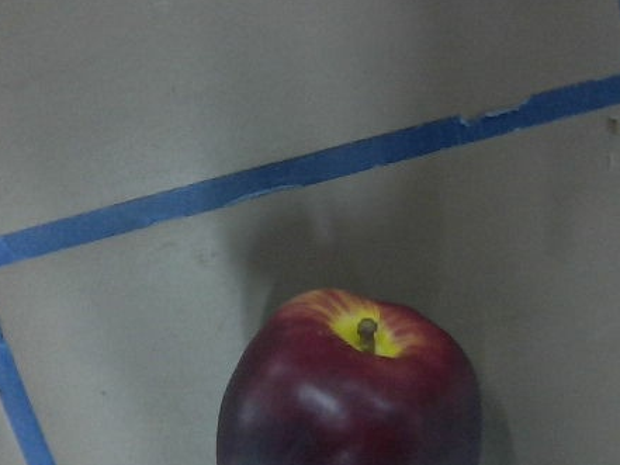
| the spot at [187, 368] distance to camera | 9.2 in |
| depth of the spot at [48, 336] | 9.1 in |
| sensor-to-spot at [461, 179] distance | 8.5 in |
